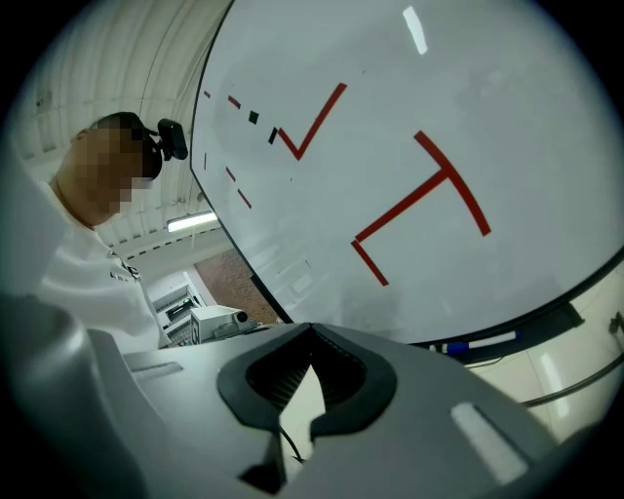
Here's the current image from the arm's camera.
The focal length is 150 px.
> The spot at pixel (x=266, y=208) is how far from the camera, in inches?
11 in
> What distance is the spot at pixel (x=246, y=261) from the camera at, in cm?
46 cm
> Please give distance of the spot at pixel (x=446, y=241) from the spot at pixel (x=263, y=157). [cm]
30 cm
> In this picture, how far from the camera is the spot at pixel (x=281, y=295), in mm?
412 mm
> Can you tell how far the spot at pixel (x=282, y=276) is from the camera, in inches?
14 in
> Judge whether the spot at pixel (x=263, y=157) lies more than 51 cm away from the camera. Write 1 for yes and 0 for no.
0
